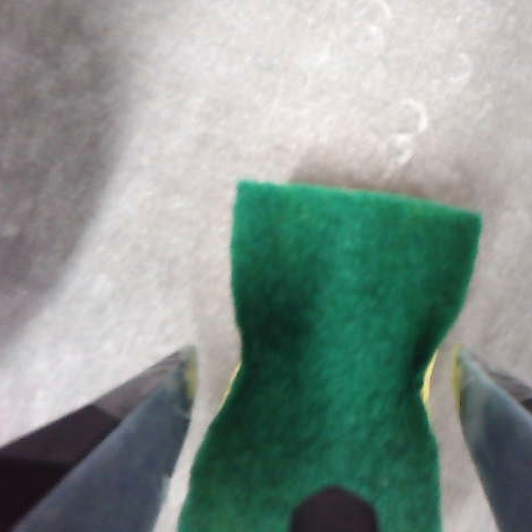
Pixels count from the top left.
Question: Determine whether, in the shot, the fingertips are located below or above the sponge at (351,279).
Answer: below

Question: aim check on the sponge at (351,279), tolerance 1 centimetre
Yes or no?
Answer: no

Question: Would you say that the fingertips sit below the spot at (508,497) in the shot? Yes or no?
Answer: no

